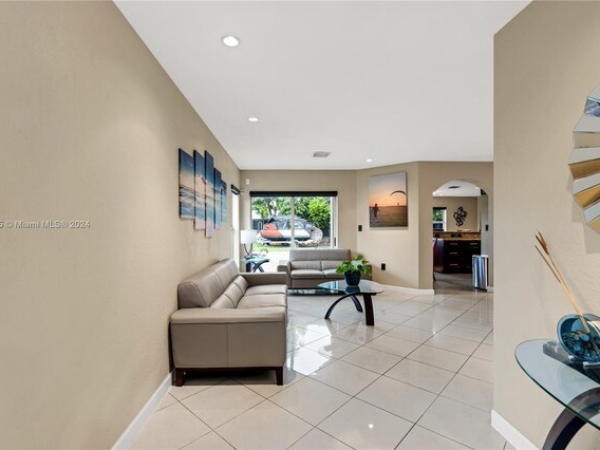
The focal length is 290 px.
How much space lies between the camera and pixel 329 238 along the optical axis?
22.1 ft

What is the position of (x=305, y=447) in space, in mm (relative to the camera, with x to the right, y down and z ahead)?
(33, 1318, 1704)

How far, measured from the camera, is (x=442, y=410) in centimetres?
207

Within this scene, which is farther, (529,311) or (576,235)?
(529,311)

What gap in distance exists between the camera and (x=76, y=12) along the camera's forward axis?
1.30m

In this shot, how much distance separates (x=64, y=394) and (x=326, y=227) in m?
5.81

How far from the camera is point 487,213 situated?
6.30 metres

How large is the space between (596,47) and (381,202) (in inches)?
187

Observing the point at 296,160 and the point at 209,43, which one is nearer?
the point at 209,43

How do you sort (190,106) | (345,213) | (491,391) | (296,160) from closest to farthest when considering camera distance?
(491,391), (190,106), (296,160), (345,213)

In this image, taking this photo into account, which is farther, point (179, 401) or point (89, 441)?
point (179, 401)

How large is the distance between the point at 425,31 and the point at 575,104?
0.96 metres

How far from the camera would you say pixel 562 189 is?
4.76 ft

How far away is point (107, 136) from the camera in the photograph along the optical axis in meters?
1.53

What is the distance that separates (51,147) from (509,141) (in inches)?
92.9

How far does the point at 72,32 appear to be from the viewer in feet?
4.19

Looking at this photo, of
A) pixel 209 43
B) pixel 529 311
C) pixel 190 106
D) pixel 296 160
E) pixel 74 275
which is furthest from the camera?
pixel 296 160

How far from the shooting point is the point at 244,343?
233 cm

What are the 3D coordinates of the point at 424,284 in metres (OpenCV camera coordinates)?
(2.39, 1.15, 5.60)

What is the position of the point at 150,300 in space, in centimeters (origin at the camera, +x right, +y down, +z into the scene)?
(-106, 53, 200)

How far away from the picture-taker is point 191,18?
172 centimetres

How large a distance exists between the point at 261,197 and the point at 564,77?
553cm

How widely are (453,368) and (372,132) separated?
2.88 meters
